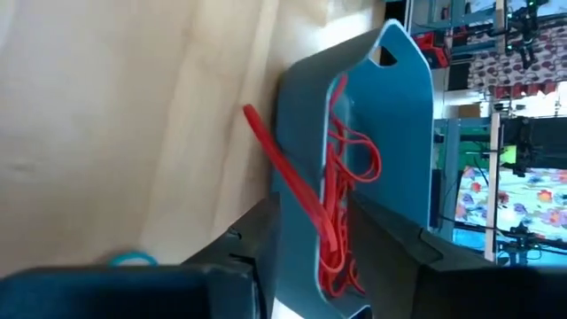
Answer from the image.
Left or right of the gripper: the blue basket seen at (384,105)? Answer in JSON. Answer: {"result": "right"}
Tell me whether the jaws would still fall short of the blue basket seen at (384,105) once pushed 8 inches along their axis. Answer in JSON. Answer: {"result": false}
